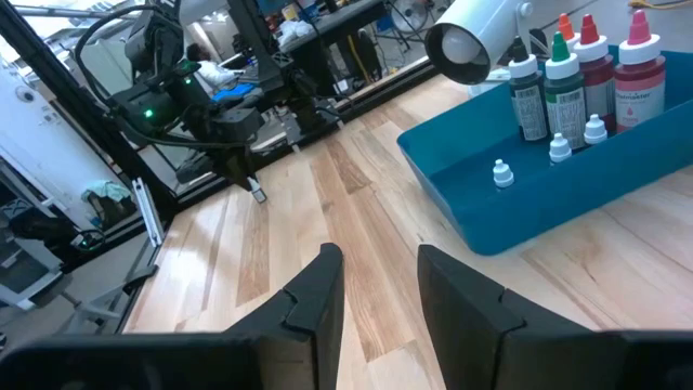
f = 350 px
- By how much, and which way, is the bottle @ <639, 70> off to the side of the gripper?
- right 23.9cm
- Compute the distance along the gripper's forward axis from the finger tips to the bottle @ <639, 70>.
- 22.1cm
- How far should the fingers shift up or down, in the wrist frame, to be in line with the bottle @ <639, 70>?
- up 5.2cm
